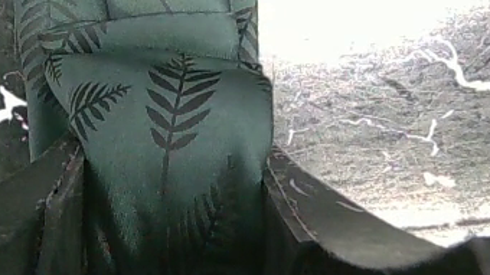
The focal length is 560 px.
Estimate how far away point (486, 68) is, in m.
0.156
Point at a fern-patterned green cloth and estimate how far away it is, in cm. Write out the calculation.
Location: (136, 17)
Endpoints: (18, 23), (255, 2)
Size in pixels = sqrt((255 - 18)**2 + (23 - 2)**2) = 238 px
Actual size ~ 6.5 cm
Depth = focal length * actual size / size in pixels = 560 * 6.5 / 238 = 15.3 cm
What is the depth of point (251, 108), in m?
0.125
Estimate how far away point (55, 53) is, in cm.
14.4
